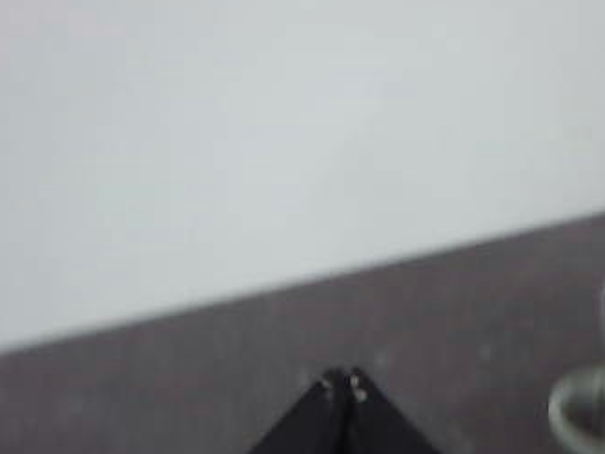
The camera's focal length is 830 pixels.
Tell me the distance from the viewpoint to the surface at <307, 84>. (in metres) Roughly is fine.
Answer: 0.81
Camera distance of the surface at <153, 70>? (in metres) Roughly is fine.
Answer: 0.79
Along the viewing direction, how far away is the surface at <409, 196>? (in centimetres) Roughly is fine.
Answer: 86
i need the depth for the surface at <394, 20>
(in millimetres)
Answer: 805
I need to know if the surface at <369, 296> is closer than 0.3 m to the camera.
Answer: no
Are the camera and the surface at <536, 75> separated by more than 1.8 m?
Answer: no
